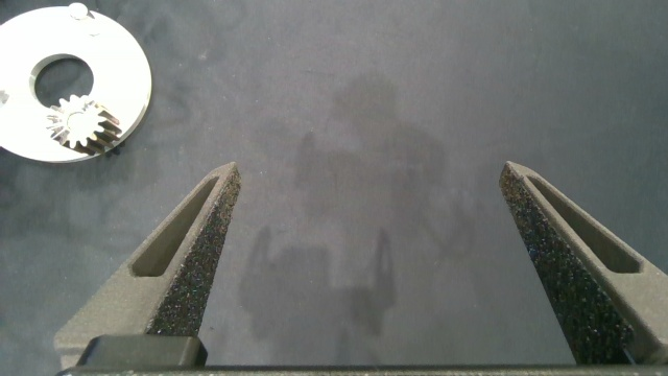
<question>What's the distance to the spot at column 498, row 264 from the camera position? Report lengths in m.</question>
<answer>0.310 metres</answer>
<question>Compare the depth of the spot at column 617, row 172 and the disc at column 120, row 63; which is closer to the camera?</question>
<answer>the disc at column 120, row 63</answer>
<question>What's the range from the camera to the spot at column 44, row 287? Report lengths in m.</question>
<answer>0.265 metres</answer>
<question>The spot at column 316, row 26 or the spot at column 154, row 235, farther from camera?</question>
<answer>the spot at column 316, row 26</answer>
